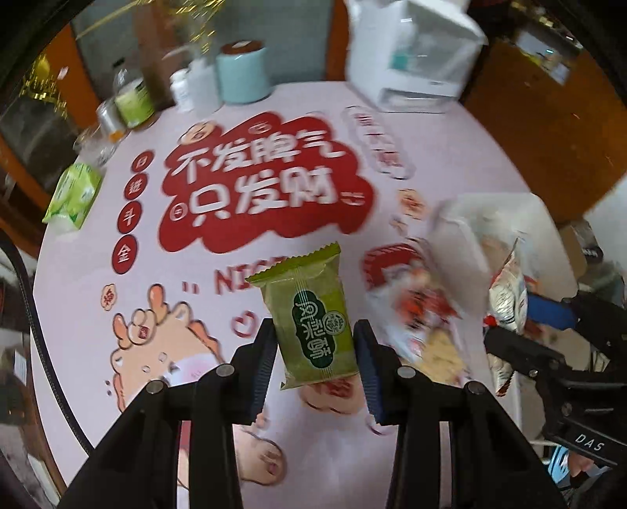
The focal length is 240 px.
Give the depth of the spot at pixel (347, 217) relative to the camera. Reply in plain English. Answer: Relative to the camera, the spot at pixel (347, 217) sits at a depth of 32 centimetres.
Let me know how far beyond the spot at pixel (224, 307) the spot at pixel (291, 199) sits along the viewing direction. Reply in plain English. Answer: The extra depth of the spot at pixel (291, 199) over the spot at pixel (224, 307) is 6 centimetres.
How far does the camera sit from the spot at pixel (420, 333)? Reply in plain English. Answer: From where the picture was taken, the spot at pixel (420, 333) is about 22 centimetres away.
